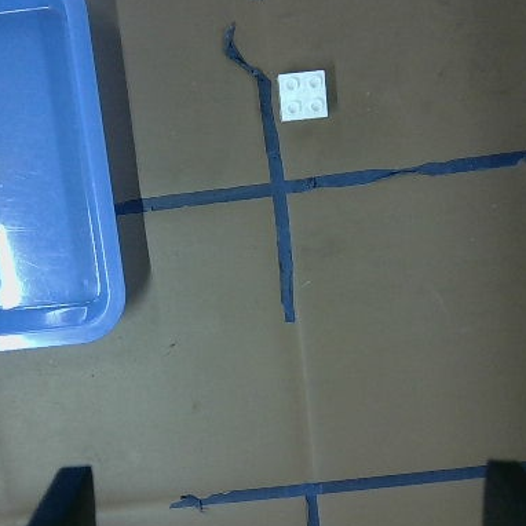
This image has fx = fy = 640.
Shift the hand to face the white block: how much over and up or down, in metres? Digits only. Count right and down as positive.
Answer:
(0.030, -0.132)
